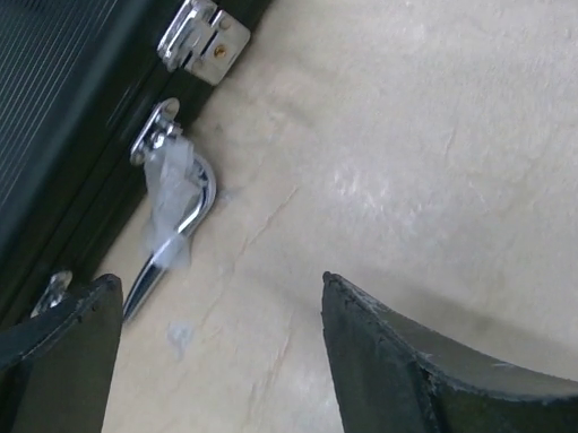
forward TCP travel left to the latch at (201, 34)	0.103 m
Euclidean distance to the chrome handle at (178, 222) from fingertips	0.086 m
end effector lateral offset to the latch at (201, 34)	0.008 m left
